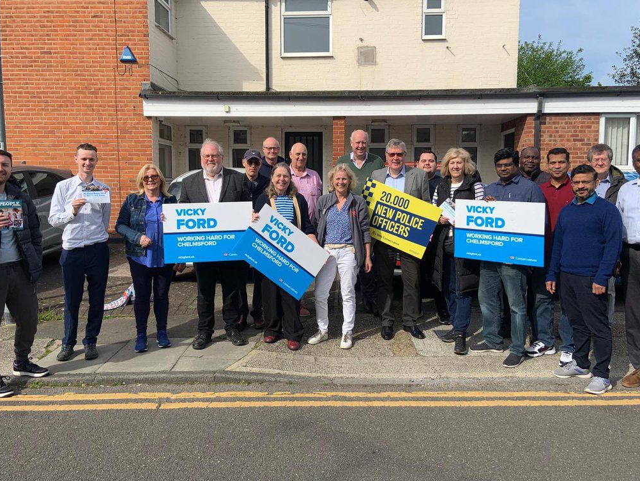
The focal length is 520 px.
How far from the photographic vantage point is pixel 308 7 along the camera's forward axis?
48.6 ft

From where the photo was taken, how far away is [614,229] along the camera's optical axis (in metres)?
4.20

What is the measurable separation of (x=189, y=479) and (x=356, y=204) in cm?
309

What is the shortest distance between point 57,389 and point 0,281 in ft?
3.46

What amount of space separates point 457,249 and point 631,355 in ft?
5.80

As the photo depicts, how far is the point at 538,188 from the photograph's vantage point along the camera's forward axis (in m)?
4.90

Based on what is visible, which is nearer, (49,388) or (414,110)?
(49,388)

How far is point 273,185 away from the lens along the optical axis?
17.4 feet

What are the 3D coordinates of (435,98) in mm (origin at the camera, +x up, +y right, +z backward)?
(3167, 2582, -11554)

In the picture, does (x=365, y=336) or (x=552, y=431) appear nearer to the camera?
(x=552, y=431)

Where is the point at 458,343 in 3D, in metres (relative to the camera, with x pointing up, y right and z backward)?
(-1.03, 1.39, -5.20)

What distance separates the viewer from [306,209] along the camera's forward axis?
18.0 feet

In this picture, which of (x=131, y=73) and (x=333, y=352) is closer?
(x=333, y=352)

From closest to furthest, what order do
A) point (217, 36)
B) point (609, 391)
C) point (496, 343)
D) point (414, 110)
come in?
1. point (609, 391)
2. point (496, 343)
3. point (414, 110)
4. point (217, 36)

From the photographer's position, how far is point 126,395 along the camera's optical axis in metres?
4.44

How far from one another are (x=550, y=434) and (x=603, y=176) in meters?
3.02

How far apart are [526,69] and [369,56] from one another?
146 feet

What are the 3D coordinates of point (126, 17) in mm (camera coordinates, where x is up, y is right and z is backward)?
(5173, -4487, -12099)

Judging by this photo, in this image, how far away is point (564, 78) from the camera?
5143 centimetres

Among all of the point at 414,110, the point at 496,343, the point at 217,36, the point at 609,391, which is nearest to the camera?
the point at 609,391

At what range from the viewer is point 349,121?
536 inches

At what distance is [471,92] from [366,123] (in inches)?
130

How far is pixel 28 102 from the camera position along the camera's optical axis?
12268mm
